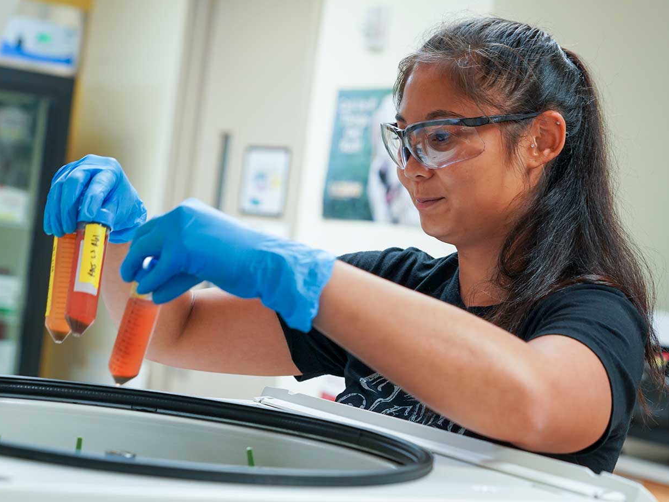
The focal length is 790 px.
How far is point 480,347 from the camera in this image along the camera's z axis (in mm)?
779

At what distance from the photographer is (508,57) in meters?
1.15

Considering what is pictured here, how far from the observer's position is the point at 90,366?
4.06 metres

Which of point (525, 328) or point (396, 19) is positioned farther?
point (396, 19)

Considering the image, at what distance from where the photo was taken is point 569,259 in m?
1.11

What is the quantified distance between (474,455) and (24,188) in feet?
12.7

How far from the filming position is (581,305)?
0.95 m

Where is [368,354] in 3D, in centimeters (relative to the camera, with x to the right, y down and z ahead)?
(3, 10, 80)

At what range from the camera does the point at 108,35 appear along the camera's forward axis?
4322 mm

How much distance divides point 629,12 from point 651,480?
1231 millimetres

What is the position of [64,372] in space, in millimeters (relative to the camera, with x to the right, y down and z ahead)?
(-1476, 666, 4322)

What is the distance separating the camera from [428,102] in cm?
114

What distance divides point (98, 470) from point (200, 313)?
0.81 metres

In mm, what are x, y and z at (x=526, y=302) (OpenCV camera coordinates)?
(257, 69, 1057)

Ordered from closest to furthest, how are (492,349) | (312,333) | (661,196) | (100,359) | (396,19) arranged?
(492,349) < (312,333) < (661,196) < (396,19) < (100,359)

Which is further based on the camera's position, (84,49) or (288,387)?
(84,49)

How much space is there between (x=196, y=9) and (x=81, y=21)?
965mm

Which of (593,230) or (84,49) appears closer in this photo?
(593,230)

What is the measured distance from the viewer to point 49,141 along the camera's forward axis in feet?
13.4

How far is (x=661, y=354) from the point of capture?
116 centimetres

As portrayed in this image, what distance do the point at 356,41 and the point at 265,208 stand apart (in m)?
0.81

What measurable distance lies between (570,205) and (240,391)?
2.32 m

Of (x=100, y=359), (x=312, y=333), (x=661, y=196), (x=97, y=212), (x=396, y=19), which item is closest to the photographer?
(x=97, y=212)
